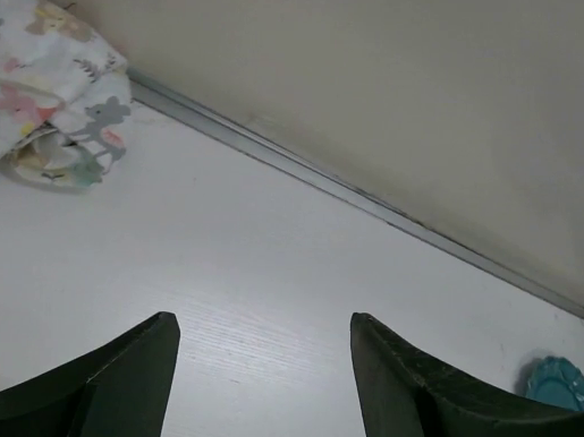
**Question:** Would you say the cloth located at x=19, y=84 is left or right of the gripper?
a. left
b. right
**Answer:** a. left

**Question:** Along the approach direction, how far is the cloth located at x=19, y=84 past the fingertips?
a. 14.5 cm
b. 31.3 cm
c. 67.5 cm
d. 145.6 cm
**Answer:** b. 31.3 cm

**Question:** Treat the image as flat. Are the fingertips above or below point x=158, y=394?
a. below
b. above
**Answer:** b. above

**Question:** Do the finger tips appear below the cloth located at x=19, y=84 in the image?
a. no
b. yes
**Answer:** b. yes

